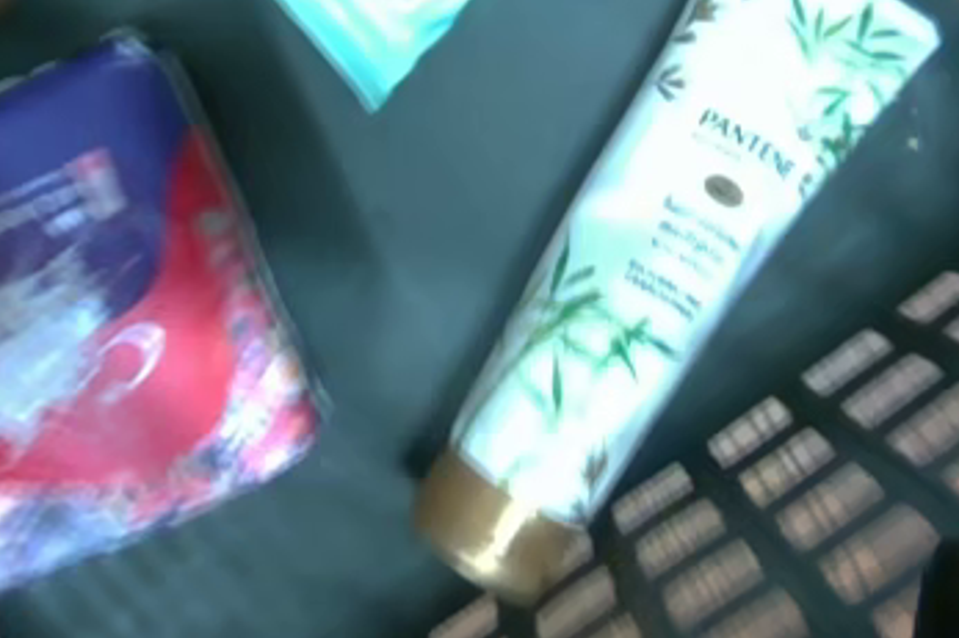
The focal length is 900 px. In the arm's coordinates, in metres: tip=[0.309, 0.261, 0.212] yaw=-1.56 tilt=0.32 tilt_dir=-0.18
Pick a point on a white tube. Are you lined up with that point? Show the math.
White tube: at (797, 51)
Where the gripper would land: (395, 292)
Error right in the image ≈ 0.114 m
Error up in the image ≈ 0.075 m
Image right, in the arm's axes = (cos(yaw), sin(yaw)) = (cos(-1.56), sin(-1.56)) = (0.011, -1.000)
Image up, in the arm's axes = (-sin(yaw), cos(yaw)) = (1.000, 0.011)
Move = error right × image right + error up × image up = 0.114 × (0.011, -1.000) + 0.075 × (1.000, 0.011) = (0.076, -0.113) m
New position = tip + move = (0.309, 0.261) + (0.076, -0.113) = (0.385, 0.148) m
Distance to move = √(0.076² + (-0.113)²) = 0.136 m
Lined up (within 0.02 m)? 0.136 ≥ 0.02, so no
